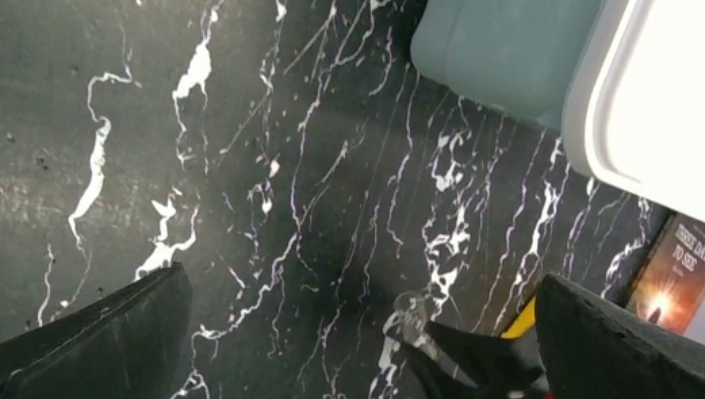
**Question:** I'd like the distance from the camera to the spot at pixel (475, 173). [mm] Format: JSON
**Answer:** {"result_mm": 421}

**Question:** I'd like the distance from the camera to the spot at pixel (229, 352). [mm] Format: JSON
**Answer:** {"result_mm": 348}

**Question:** I'd like the distance from the camera to the spot at pixel (463, 204). [mm] Format: JSON
**Answer:** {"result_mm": 424}

**Question:** I'd like the distance from the camera to the spot at pixel (382, 342). [mm] Format: JSON
**Answer:** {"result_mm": 425}

